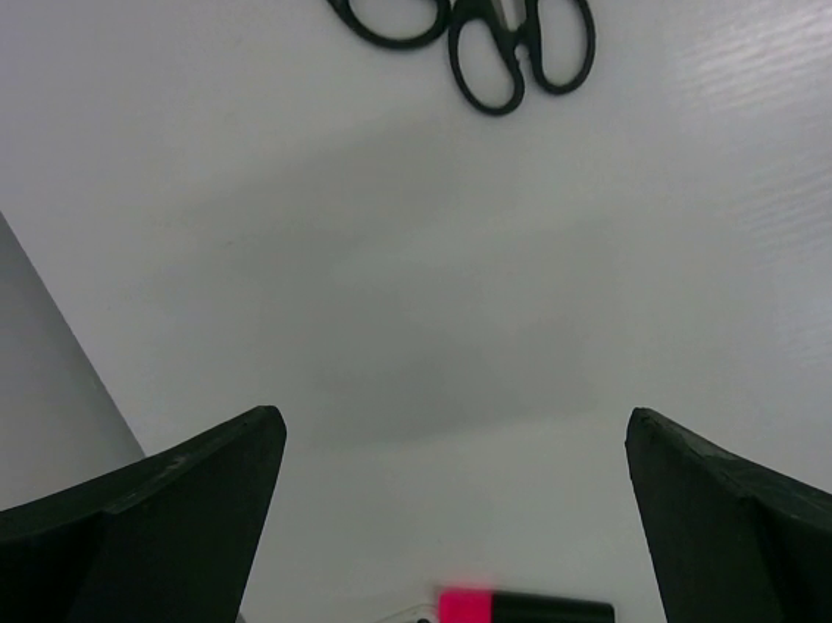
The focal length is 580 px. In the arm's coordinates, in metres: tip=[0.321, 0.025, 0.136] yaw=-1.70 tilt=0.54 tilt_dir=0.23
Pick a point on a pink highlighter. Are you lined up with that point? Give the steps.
Pink highlighter: at (481, 611)
Going straight down, the gripper lands at: (523, 283)
Error right in the image ≈ -0.018 m
Error up in the image ≈ -0.200 m
Image right, in the arm's axes = (cos(yaw), sin(yaw)) = (cos(-1.70), sin(-1.70)) = (-0.129, -0.992)
Image up, in the arm's axes = (-sin(yaw), cos(yaw)) = (0.992, -0.129)
Move = error right × image right + error up × image up = -0.018 × (-0.129, -0.992) + (-0.200) × (0.992, -0.129) = (-0.196, 0.044) m
Target = tip + move = (0.321, 0.025) + (-0.196, 0.044) = (0.125, 0.069) m
Distance to move = √((-0.196)² + 0.044²) = 0.201 m
Lined up (within 0.02 m)? 0.201 ≥ 0.02, so no
